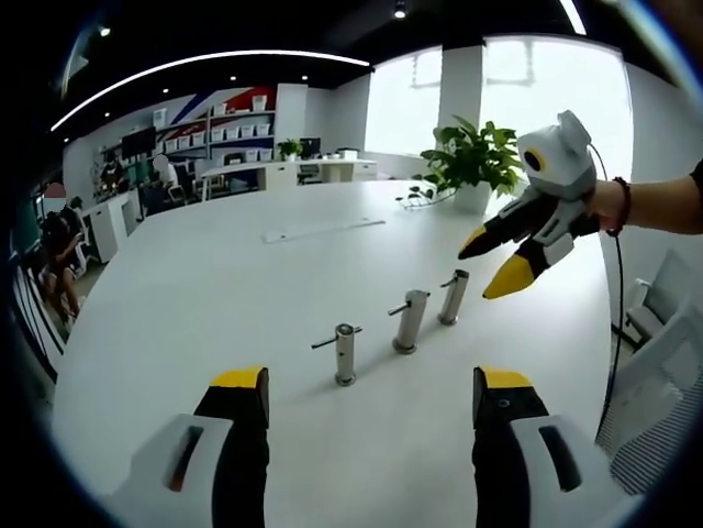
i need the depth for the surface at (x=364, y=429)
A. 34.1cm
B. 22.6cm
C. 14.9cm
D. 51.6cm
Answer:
C. 14.9cm
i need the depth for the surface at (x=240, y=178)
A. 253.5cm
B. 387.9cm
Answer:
B. 387.9cm
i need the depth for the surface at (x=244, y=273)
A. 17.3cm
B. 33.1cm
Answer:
B. 33.1cm
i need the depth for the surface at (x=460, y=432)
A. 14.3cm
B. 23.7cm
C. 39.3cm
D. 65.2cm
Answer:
A. 14.3cm
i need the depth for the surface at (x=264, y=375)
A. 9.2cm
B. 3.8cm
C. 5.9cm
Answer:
A. 9.2cm
